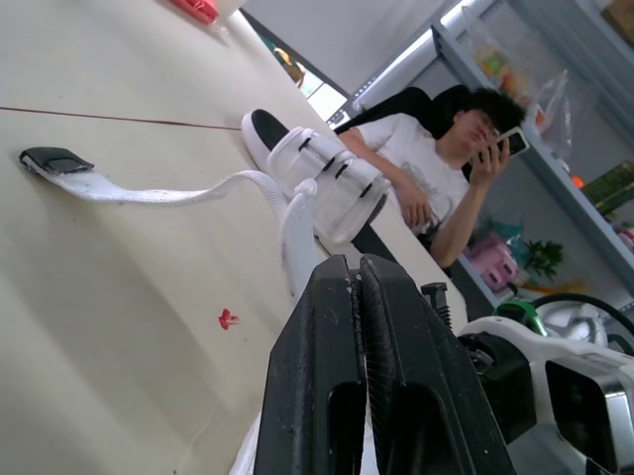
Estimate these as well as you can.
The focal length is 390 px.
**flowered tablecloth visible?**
No

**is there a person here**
Yes

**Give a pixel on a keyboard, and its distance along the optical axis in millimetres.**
I'd need a view that shows the keyboard, and this one doesn't.

